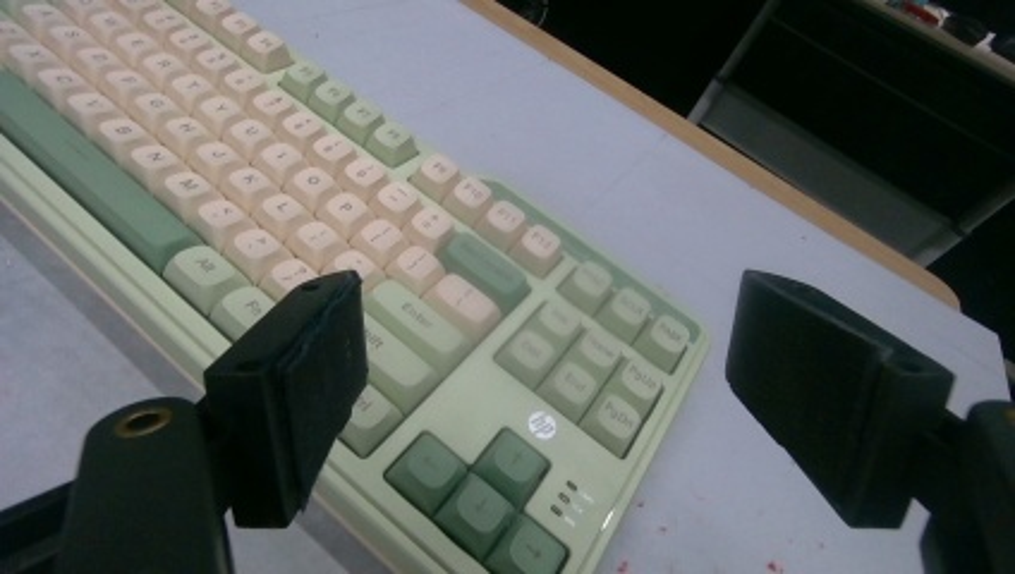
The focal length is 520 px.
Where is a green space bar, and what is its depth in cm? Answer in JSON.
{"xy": [65, 154], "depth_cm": 18.4}
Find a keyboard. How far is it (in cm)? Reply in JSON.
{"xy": [214, 175], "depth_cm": 20.1}
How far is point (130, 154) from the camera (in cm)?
19.6
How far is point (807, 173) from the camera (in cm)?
150.1
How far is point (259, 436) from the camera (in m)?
0.066
